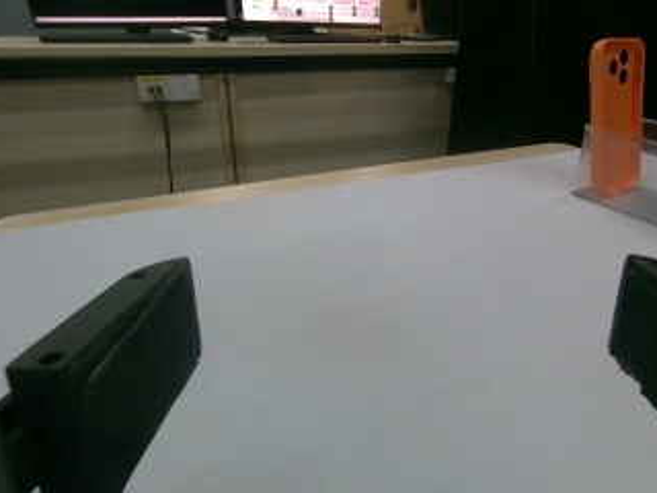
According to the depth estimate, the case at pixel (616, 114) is 433 mm from the camera.
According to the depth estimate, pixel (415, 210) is 418 mm from the camera.
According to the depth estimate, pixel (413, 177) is 496 mm from the camera.
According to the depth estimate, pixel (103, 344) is 66 mm from the camera.
